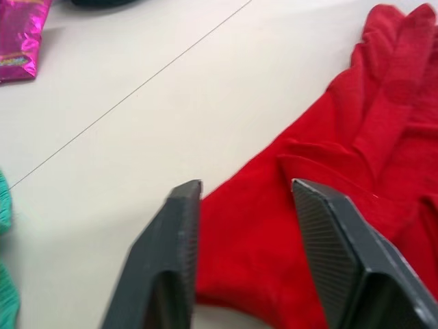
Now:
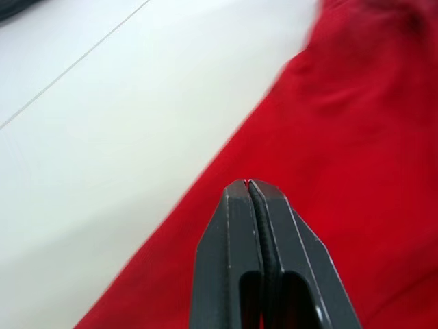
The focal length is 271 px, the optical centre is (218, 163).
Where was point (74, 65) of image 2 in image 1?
[183, 47]
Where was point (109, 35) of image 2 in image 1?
[208, 29]
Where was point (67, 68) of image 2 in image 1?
[178, 48]
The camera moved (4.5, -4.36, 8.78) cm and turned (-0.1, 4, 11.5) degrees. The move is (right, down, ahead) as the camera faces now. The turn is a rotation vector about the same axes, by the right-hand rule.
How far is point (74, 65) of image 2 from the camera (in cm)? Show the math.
In image 1: (183, 47)
Lens distortion: small
Without the rotation = (183, 47) rotated by (0.1, -4, -11.5) degrees = (141, 56)
Parallax in x = 141 - 74 = 67 px
Pixels from centre = 141 - 218 = -77 px
Depth = (focal length × move right - pixels from centre × move ahead) / parallax = (271 × 4.5 - (-77) × 8.78) / 67 = (1219.5 - (-676.06)) / 67 = 1895.56 / 67 = 28.3 cm
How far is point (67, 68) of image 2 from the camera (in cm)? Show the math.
In image 1: (178, 48)
Lens distortion: small
Without the rotation = (178, 48) rotated by (0.1, -4, -11.5) degrees = (136, 58)
Parallax in x = 136 - 67 = 69 px
Pixels from centre = 136 - 218 = -82 px
Depth = (focal length × move right - pixels from centre × move ahead) / parallax = (271 × 4.5 - (-82) × 8.78) / 69 = (1219.5 - (-719.96)) / 69 = 1939.46 / 69 = 28.1 cm
